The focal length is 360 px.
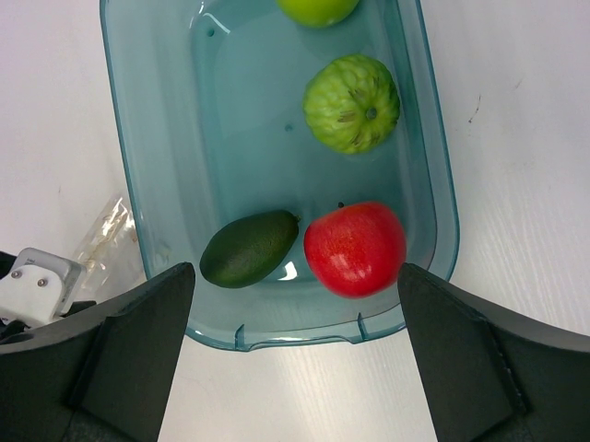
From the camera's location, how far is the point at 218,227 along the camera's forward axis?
1.236 feet

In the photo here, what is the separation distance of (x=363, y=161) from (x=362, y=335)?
0.155m

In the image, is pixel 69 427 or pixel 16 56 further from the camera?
pixel 16 56

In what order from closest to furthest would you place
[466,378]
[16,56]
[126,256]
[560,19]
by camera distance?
[466,378] < [560,19] < [126,256] < [16,56]

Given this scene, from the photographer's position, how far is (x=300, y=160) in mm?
347

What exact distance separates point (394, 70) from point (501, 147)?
0.109m

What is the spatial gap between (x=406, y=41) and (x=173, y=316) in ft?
0.743

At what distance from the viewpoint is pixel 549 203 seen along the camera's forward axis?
28.7cm

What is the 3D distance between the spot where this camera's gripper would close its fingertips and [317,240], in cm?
12.6

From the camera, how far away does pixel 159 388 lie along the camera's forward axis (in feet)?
0.377

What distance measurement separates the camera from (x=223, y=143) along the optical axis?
370 mm

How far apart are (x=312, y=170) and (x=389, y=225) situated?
108mm

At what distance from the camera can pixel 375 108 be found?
0.875 ft

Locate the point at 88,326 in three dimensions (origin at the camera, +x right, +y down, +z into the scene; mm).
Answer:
(-49, 24, 83)

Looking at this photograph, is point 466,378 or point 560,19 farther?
point 560,19

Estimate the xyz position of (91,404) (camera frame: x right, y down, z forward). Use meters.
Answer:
(-0.045, 0.039, 0.077)

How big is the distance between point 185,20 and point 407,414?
1.449 ft

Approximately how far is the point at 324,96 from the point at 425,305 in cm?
18.7

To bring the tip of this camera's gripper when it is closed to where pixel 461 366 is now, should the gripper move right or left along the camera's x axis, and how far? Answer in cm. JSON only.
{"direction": "right", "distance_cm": 4.5}

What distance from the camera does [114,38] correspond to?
30.8 centimetres

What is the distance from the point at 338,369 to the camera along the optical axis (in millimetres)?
347

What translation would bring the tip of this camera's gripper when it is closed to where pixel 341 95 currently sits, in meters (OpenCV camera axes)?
(0.032, -0.112, 0.108)

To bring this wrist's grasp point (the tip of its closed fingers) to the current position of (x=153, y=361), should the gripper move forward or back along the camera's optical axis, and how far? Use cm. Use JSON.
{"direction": "back", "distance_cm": 4.0}

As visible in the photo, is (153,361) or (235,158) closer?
(153,361)

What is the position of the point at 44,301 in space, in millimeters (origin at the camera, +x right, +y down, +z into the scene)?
(-178, 54, 250)

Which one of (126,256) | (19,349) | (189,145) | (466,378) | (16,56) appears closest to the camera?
(19,349)

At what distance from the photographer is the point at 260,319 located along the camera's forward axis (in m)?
0.301
